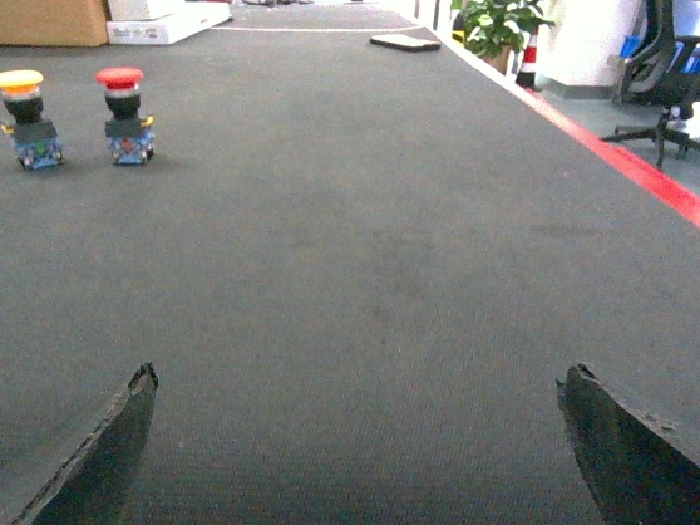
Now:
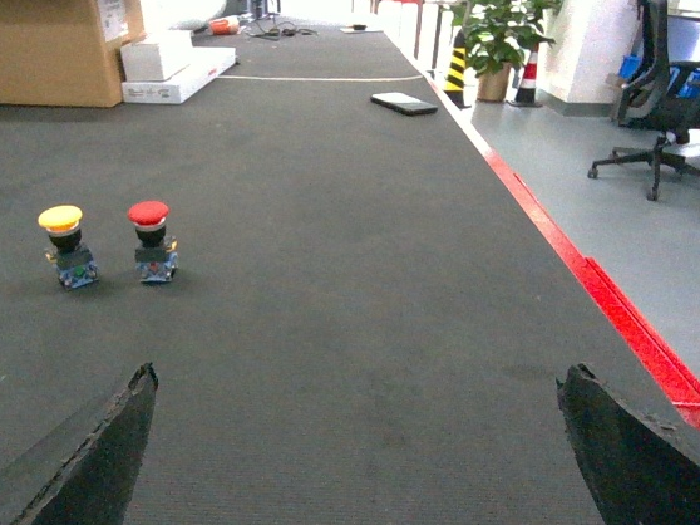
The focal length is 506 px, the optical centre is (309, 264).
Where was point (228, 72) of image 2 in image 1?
[221, 25]
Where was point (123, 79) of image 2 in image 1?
[108, 18]
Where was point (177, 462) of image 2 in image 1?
[139, 305]
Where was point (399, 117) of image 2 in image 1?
[401, 53]
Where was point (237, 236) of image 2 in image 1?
[224, 132]
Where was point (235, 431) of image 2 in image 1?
[212, 279]
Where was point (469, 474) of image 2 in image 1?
[501, 314]
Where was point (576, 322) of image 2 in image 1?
[611, 193]
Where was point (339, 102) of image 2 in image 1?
[336, 44]
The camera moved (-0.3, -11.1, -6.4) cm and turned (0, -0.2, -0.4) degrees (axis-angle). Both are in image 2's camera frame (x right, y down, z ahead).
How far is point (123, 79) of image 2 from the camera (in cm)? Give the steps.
Same point in image 1: (108, 18)
Lens distortion: small
Without the rotation = (108, 18) rotated by (0, 0.2, 0.4) degrees = (112, 17)
Shift in y = 17 − 79 = -62 px
Pixels from centre = 17 − 264 = -247 px
Depth = (focal length × move down − pixels from centre × move ahead) ÷ shift = (506 × (-11.1) − (-247) × (-6.4)) ÷ (-62) = (-5616.6 − 1580.8) ÷ (-62) = -7197.4 ÷ (-62) = 116.1 cm
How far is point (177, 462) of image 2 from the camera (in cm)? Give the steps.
Same point in image 1: (139, 305)
Lens distortion: small
Without the rotation = (139, 305) rotated by (0, 0.2, 0.4) degrees = (141, 304)
Shift in y = 304 − 462 = -158 px
Pixels from centre = 304 − 264 = 40 px
Depth = (focal length × move down − pixels from centre × move ahead) ÷ shift = (506 × (-11.1) − 40 × (-6.4)) ÷ (-158) = (-5616.6 − (-256)) ÷ (-158) = -5360.6 ÷ (-158) = 33.9 cm
